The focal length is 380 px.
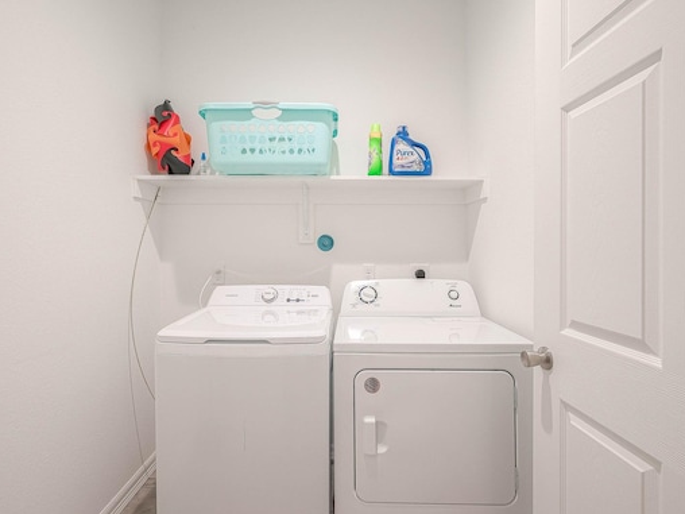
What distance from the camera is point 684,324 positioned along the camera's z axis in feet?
2.06

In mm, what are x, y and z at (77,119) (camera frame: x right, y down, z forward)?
(-1054, -547, 1473)

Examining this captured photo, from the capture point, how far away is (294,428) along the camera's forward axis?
136 centimetres

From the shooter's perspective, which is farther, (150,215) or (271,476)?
(150,215)

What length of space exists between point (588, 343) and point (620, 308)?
13 cm

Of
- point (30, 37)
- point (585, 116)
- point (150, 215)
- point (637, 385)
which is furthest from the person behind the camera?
point (150, 215)

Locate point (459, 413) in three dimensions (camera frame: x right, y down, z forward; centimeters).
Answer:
(42, 56, 138)

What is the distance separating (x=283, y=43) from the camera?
2.20 metres

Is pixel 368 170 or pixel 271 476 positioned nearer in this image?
pixel 271 476

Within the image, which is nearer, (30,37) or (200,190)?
(30,37)

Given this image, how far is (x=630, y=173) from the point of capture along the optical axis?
73 centimetres

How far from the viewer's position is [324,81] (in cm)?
220

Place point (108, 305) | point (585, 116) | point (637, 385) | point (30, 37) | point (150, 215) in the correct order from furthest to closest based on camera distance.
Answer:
point (150, 215)
point (108, 305)
point (30, 37)
point (585, 116)
point (637, 385)

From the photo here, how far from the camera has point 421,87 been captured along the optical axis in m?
2.22

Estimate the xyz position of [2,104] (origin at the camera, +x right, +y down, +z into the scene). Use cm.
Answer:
(-105, -47, 114)

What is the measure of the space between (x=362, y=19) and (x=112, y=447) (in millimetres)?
2584

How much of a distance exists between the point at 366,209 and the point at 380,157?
1.06ft

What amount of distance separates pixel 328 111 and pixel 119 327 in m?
1.43

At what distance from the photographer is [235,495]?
137 centimetres

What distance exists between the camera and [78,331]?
1.48 m

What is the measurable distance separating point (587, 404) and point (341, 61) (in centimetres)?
207

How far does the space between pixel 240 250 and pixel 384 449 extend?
4.42ft

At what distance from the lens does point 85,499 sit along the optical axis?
1.49 m
